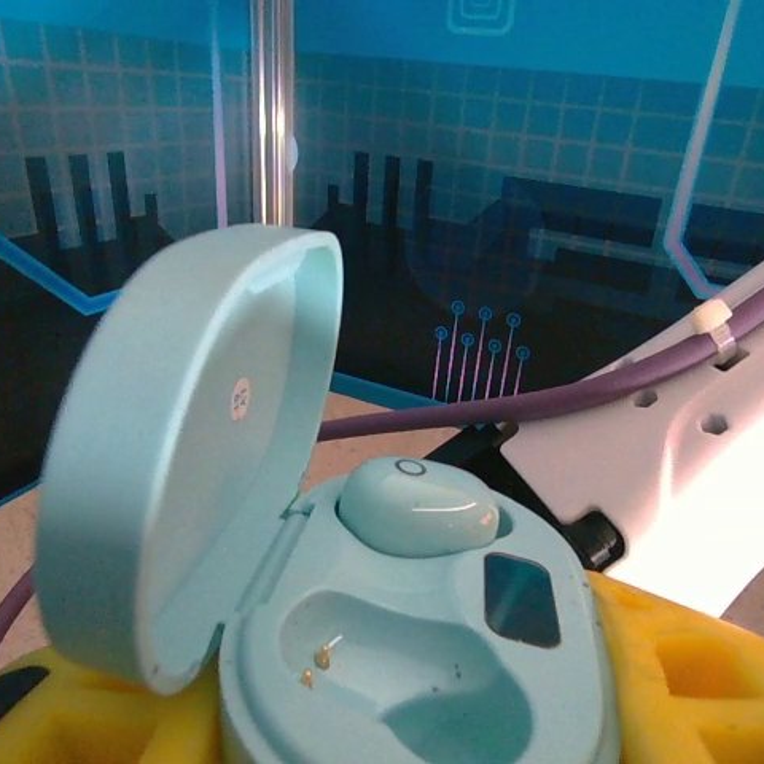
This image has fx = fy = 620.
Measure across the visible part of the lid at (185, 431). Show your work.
True size: about 4.2 cm
Opposite edges: (99, 669), (260, 226)
Size in pixels = sqrt((260 - 99)^2 + (669 - 226)^2) = 471 px
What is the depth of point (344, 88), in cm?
74.0
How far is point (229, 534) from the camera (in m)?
0.076
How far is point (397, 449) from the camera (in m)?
0.707
